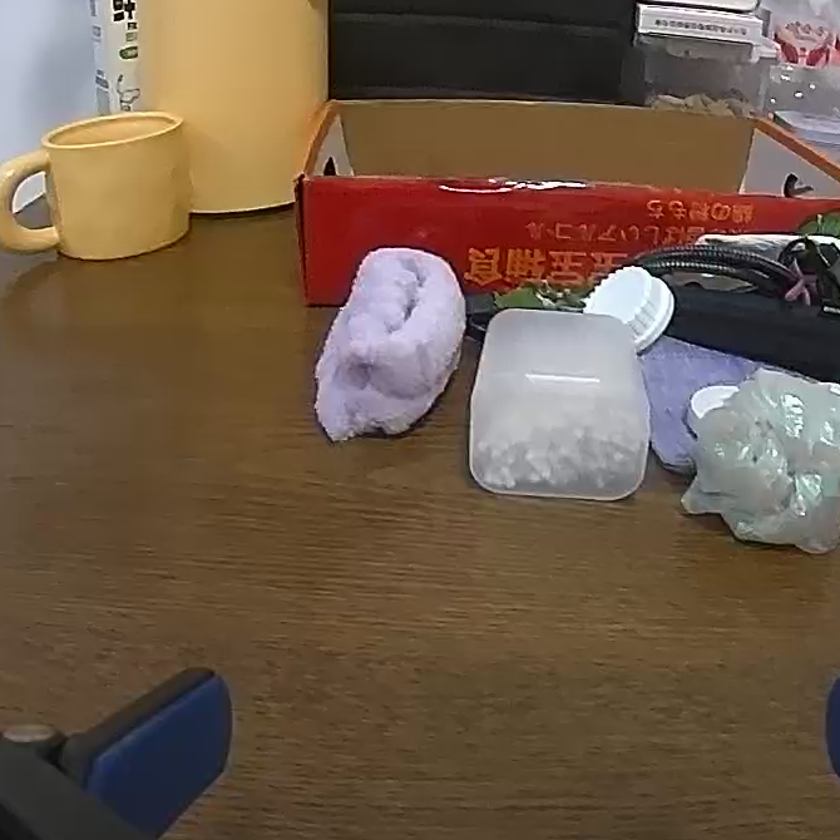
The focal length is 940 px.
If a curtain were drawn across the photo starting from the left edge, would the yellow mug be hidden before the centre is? Yes
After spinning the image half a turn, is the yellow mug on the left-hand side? No
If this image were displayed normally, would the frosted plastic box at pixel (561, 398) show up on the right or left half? Right
